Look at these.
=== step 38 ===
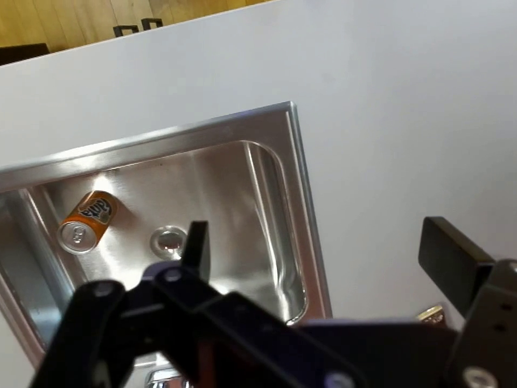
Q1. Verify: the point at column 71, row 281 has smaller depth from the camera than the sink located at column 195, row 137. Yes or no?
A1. no

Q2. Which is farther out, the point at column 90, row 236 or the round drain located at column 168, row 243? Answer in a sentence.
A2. The round drain located at column 168, row 243 is further away.

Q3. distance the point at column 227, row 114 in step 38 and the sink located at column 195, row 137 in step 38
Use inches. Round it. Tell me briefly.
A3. roughly 2 inches

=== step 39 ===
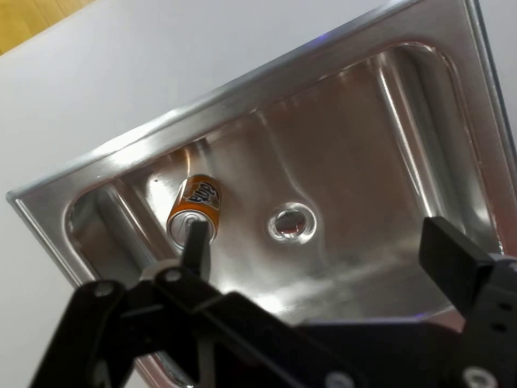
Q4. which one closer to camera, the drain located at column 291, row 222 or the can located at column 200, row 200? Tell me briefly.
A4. Going with the can.

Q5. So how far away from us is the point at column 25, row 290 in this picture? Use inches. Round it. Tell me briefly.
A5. Roughly 17 inches.

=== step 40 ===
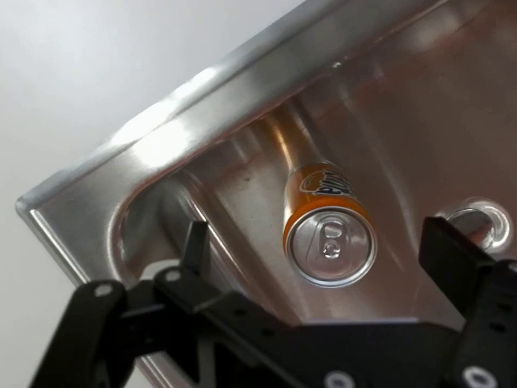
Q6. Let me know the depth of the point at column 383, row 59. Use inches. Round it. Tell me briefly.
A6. About 12 inches.

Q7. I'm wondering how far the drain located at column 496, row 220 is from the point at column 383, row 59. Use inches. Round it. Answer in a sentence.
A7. It comes to 7 inches.

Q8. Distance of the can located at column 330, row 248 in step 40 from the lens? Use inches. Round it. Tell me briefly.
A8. 9 inches.

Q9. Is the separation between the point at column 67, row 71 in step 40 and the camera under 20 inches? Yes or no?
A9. yes

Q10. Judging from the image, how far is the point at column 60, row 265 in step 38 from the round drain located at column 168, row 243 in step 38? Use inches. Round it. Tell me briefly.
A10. Around 7 inches.

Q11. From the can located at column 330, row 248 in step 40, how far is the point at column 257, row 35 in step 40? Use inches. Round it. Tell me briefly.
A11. Estimated: 5 inches.

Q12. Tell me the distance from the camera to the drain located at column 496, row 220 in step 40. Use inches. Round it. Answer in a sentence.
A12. I'd say 13 inches.

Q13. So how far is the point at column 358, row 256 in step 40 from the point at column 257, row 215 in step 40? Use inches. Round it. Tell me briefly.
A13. Just about 5 inches.

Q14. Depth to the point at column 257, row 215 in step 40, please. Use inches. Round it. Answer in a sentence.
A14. The depth is 13 inches.

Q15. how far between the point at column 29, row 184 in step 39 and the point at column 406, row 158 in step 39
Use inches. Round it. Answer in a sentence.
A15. It's about 17 inches.

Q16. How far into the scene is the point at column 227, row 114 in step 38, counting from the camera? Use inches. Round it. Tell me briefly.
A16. About 19 inches from the camera.

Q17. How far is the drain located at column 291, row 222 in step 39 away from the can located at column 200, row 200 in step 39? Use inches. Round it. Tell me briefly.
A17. Roughly 6 inches in a straight line.

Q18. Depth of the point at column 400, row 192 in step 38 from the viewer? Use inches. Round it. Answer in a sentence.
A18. Its depth is about 21 inches.

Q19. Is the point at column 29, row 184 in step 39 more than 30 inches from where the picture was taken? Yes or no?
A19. no

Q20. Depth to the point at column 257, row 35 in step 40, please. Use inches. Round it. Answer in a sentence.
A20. I'd estimate 8 inches.

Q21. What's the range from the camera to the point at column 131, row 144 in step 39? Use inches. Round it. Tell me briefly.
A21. 15 inches or so.

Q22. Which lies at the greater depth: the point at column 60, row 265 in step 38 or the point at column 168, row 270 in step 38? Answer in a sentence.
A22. The point at column 60, row 265 in step 38 is the farther one.

